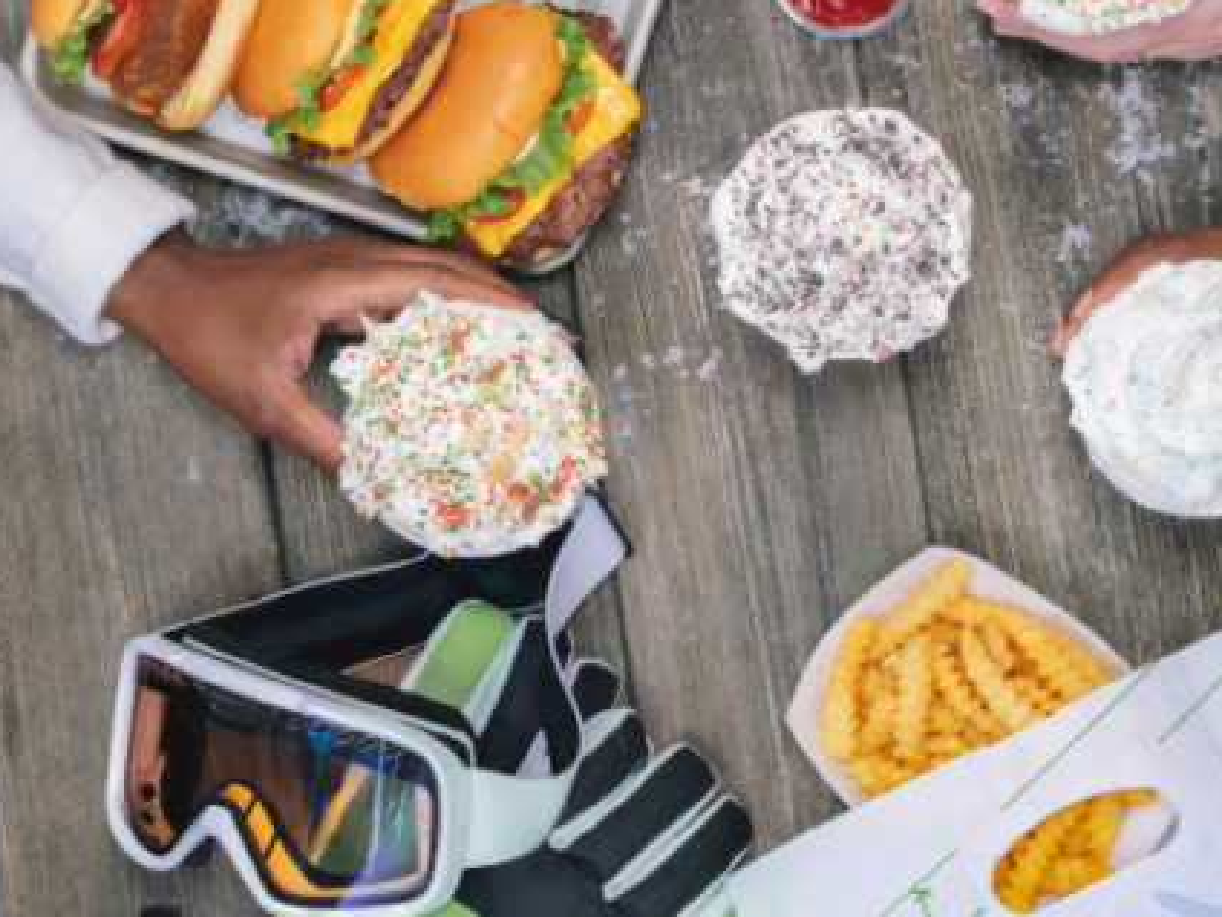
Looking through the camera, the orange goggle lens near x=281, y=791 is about 66.2 centimetres away.
